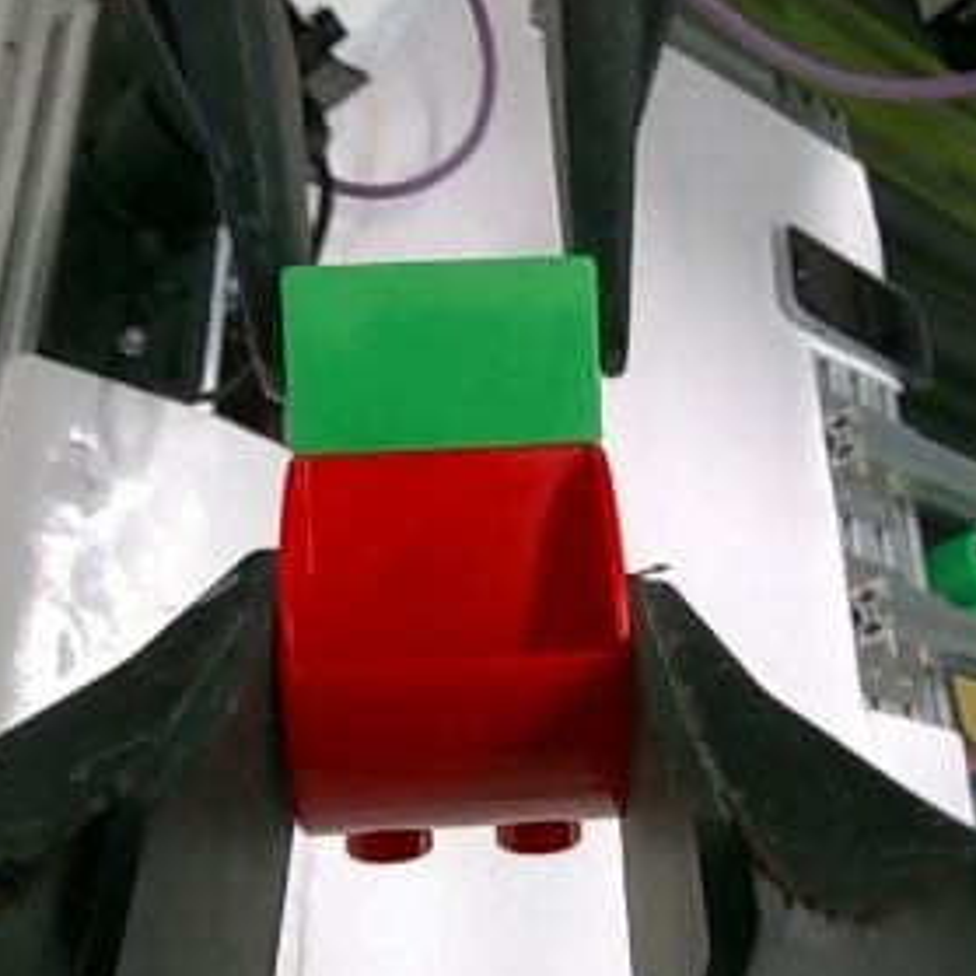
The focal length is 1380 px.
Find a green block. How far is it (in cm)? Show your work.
Pixel: (453, 355)
Edge pixels: (289, 361), (597, 349)
Size in pixels = √((597 − 289)² + (361 − 349)²) = 308 px
True size ≈ 3.1 cm
Depth = focal length × true size / size in pixels = 1380 × 3.1 / 308 = 13.9 cm
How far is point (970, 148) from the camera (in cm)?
363.5
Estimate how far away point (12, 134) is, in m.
0.602
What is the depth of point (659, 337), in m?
0.809
